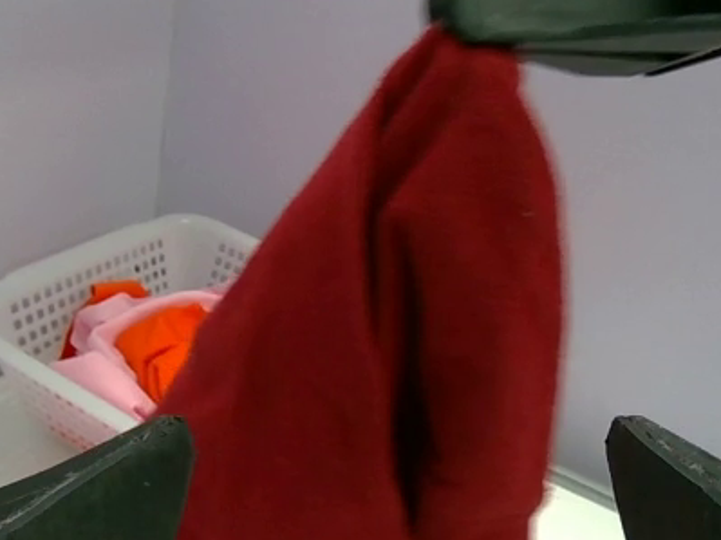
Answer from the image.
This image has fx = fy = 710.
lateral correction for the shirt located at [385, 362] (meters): left by 0.003
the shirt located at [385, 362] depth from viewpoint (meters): 0.167
